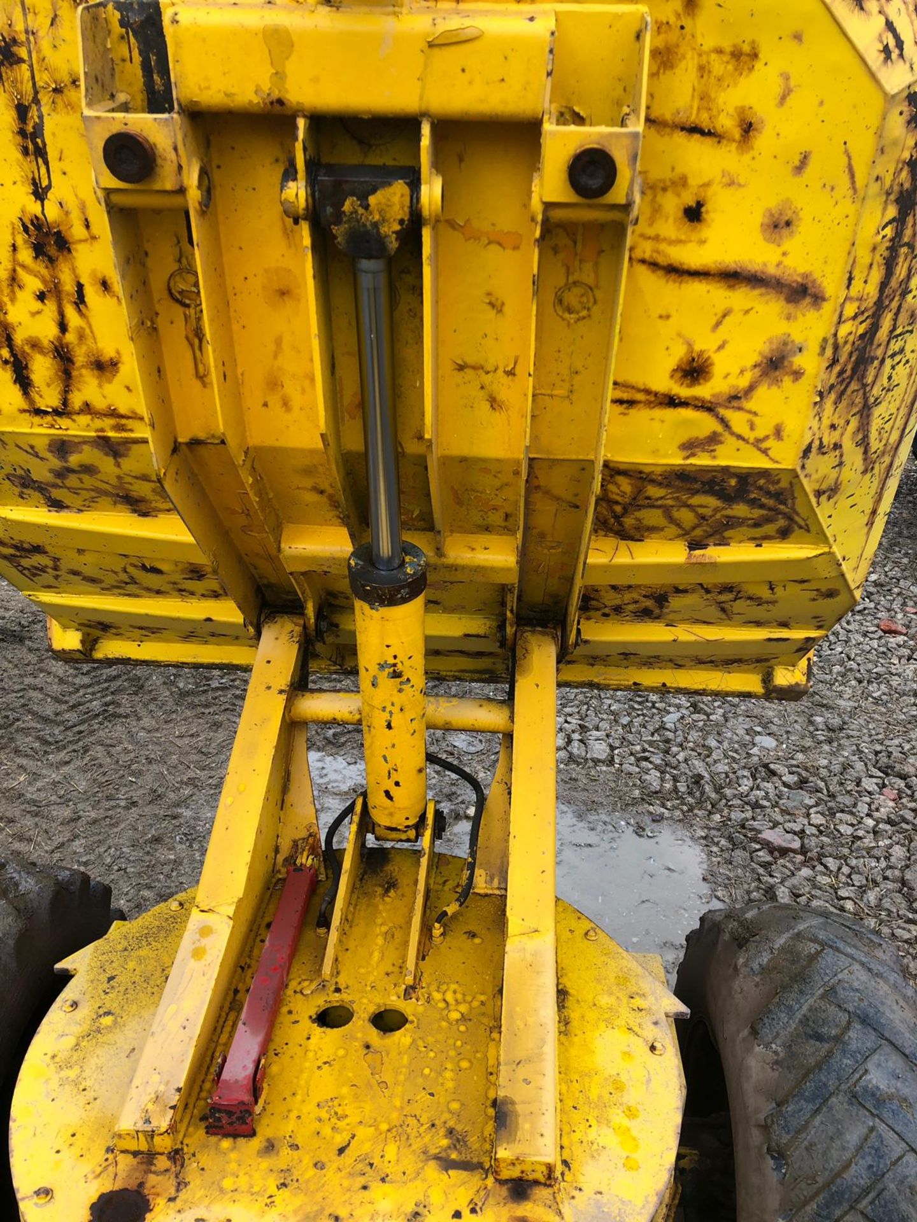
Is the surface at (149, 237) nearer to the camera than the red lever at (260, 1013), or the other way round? The surface at (149, 237)
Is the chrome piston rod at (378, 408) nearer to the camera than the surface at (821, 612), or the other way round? The chrome piston rod at (378, 408)
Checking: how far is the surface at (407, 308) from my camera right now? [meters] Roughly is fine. 1.35 meters
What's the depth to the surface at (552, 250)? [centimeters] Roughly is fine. 130 centimeters
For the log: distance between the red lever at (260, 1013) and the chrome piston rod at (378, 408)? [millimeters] 810 millimeters
